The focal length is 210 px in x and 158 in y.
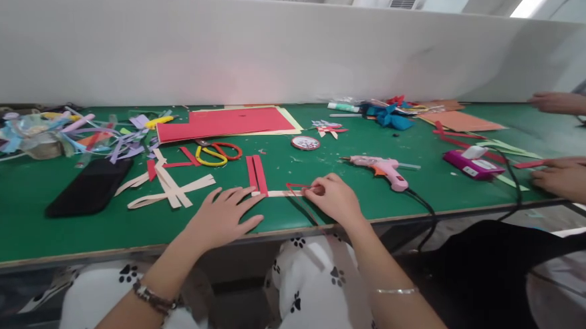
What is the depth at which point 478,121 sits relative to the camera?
0.80m

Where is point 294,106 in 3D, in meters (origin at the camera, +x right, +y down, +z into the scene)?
(0.002, -0.292, 0.777)

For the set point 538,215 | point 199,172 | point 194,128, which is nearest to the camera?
point 199,172

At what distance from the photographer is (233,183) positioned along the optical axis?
40.8cm

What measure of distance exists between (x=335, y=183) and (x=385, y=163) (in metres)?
0.18

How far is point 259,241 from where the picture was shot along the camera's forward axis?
36.3cm

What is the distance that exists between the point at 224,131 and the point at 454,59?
2.789 feet

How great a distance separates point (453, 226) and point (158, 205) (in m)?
1.42

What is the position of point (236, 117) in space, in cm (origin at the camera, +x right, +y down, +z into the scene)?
(-18.5, -20.2, 65.1)

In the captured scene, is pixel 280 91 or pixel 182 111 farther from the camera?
pixel 280 91

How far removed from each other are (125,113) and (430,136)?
0.94 metres

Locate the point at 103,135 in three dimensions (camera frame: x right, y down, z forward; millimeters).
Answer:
(-478, -93, 473)

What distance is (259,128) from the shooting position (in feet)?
1.96

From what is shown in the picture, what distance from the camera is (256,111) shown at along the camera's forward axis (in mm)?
712

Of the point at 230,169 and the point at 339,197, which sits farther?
the point at 230,169

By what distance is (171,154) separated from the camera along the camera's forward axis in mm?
456

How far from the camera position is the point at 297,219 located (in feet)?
1.20

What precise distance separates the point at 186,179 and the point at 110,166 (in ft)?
0.56

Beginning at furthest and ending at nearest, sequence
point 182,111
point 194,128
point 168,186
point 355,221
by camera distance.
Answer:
point 182,111, point 194,128, point 168,186, point 355,221

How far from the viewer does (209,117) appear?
0.63 metres

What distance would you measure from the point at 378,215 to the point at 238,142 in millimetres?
362

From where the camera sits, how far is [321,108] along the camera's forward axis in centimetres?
78.2
